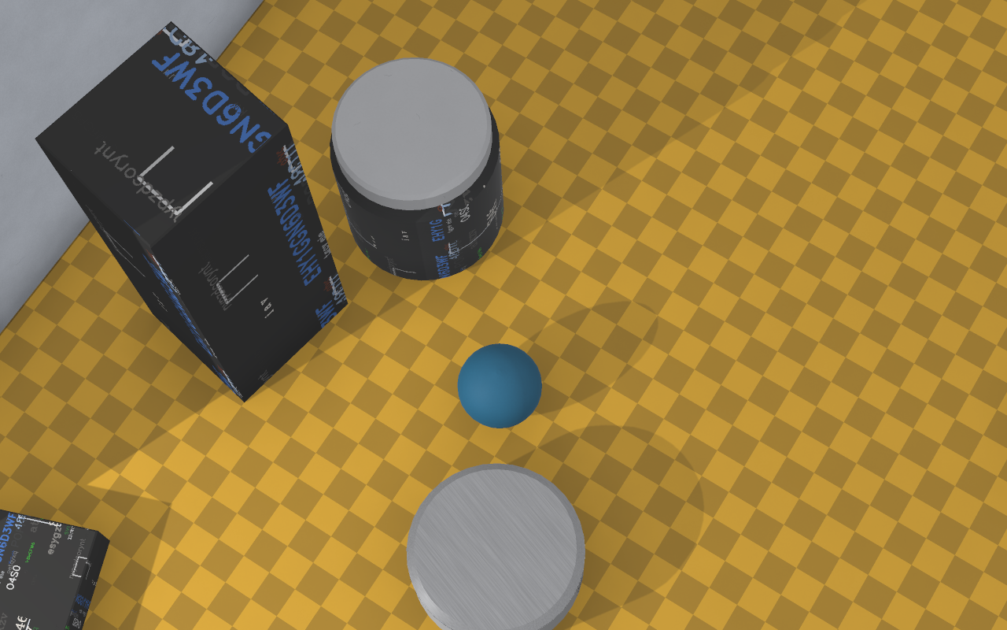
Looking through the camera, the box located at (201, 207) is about 62 centimetres away.
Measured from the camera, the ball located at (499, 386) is 76 centimetres away.
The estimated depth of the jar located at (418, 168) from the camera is 74 centimetres.
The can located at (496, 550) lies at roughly 74 centimetres from the camera.
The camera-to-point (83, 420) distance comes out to 80 centimetres.
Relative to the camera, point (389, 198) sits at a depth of 73 centimetres.
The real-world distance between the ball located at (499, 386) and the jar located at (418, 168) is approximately 11 centimetres.
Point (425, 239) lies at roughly 77 centimetres from the camera.
